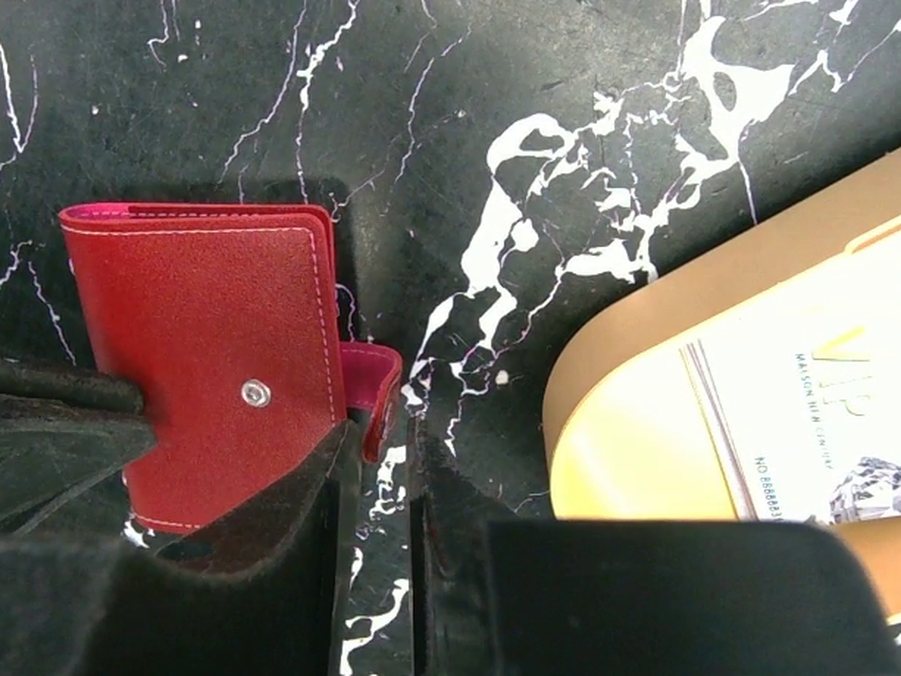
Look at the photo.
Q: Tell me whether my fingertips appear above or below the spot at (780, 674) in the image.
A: above
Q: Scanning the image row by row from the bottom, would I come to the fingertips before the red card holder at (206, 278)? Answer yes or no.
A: yes
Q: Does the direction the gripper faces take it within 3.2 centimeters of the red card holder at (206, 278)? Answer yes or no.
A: no
